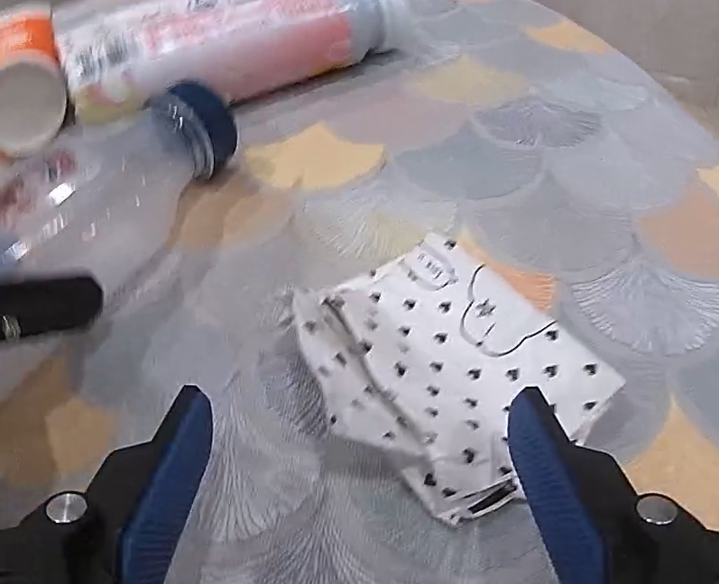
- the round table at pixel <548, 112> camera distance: 23.5 centimeters.
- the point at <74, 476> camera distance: 14.0 centimeters.
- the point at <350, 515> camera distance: 13.2 centimeters.
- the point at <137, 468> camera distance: 8.5 centimeters.
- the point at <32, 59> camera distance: 22.5 centimeters.
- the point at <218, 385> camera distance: 15.9 centimeters.
